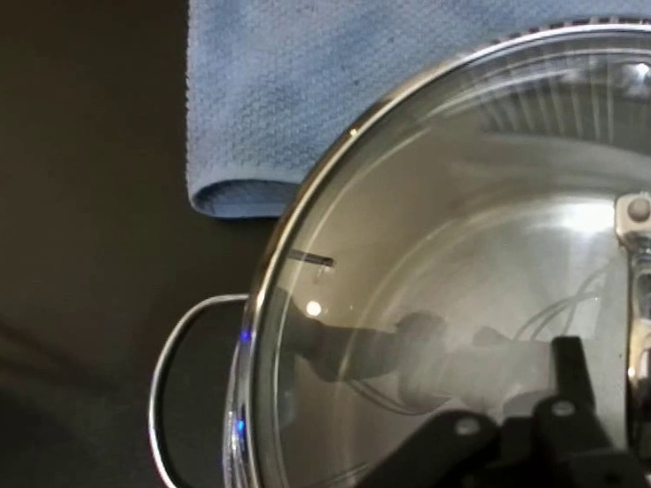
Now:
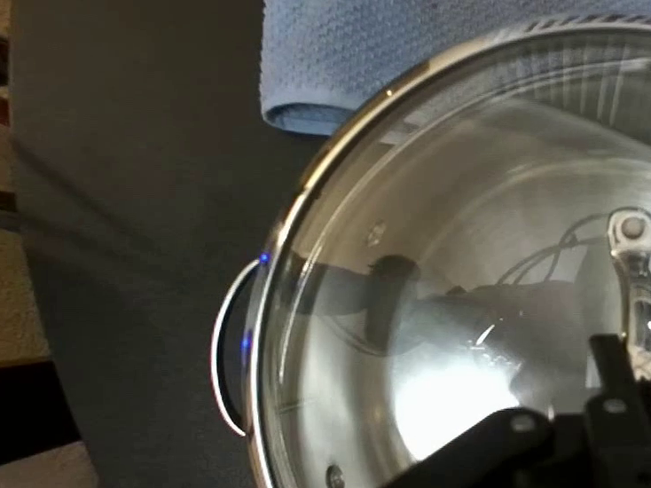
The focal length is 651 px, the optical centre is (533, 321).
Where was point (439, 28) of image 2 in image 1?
[363, 102]
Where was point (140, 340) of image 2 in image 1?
[67, 455]
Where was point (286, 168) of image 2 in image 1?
[223, 255]
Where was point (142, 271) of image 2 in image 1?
[67, 380]
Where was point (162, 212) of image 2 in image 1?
[89, 315]
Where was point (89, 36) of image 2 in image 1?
[7, 152]
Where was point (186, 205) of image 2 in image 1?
[114, 305]
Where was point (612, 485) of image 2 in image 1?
on the gripper
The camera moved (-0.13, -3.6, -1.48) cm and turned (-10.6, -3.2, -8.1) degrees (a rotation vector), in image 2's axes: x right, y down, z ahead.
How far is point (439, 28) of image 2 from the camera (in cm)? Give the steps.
In image 1: (363, 102)
Lens distortion: small
Without the rotation = (363, 102) rotated by (10.6, 3.2, 8.1) degrees = (432, -60)
Shift in y = -60 - 28 = -88 px
Pixels from centre = -60 - 321 = -381 px
Depth = (focal length * move down - pixels from centre * move ahead) / shift = (651 * (-3.6) - (-381) * (-1.48)) / (-88) = (-2343.6 - 563.88) / (-88) = -2907.48 / (-88) = 33.0 cm
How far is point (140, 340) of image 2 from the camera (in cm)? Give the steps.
In image 1: (67, 455)
Lens distortion: small
Without the rotation = (67, 455) rotated by (10.6, 3.2, 8.1) degrees = (120, 270)
Shift in y = 270 - 340 = -70 px
Pixels from centre = 270 - 321 = -51 px
Depth = (focal length * move down - pixels from centre * move ahead) / shift = (651 * (-3.6) - (-51) * (-1.48)) / (-70) = (-2343.6 - 75.48) / (-70) = -2419.08 / (-70) = 34.6 cm
